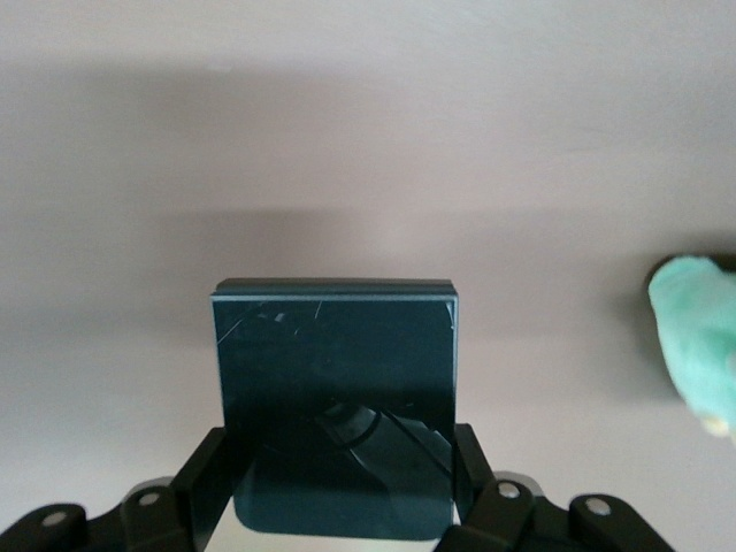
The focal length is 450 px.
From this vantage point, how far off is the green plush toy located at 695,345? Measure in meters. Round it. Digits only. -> 0.24
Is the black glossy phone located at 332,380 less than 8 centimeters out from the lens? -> no
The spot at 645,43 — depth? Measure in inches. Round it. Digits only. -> 9
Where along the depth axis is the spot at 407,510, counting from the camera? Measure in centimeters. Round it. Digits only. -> 14
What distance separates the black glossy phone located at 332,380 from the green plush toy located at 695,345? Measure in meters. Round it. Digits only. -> 0.22
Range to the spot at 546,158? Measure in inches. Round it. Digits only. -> 10
